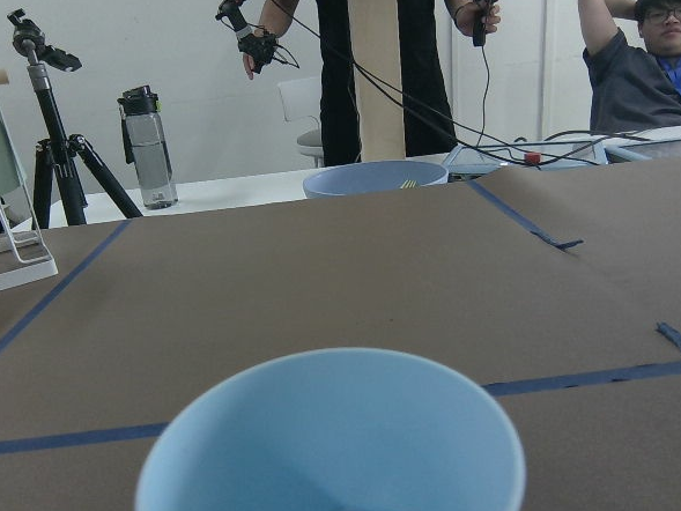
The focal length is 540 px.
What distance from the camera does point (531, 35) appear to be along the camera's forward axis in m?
2.399

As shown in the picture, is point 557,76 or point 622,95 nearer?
point 622,95

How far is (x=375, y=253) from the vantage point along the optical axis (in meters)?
0.449

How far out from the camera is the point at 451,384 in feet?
0.549

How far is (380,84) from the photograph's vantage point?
1155 millimetres

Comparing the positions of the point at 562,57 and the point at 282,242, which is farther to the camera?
the point at 562,57

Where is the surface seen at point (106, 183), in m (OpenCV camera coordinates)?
(-0.348, -0.108, 0.797)

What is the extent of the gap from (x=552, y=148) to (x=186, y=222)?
801mm

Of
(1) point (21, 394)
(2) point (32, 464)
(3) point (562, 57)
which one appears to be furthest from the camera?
(3) point (562, 57)

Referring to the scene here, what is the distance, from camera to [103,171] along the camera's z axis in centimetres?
78.7

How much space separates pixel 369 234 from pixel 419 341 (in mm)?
199

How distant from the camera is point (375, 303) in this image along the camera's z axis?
1.195 ft

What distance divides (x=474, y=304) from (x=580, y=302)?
64mm

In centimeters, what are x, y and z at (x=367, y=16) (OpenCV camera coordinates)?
(5.4, -48.9, 111.3)

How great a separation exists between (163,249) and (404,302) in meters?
0.266

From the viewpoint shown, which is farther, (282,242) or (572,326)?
(282,242)

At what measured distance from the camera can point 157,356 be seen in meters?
0.325

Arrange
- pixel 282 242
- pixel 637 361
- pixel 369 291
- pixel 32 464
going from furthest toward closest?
pixel 282 242 → pixel 369 291 → pixel 637 361 → pixel 32 464

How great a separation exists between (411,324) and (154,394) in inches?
6.08

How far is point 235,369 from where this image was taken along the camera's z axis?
0.303m

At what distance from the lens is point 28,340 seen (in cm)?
36.2

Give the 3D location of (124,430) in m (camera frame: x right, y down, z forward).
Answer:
(-0.106, 0.086, 0.260)

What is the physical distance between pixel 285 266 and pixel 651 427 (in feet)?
0.940
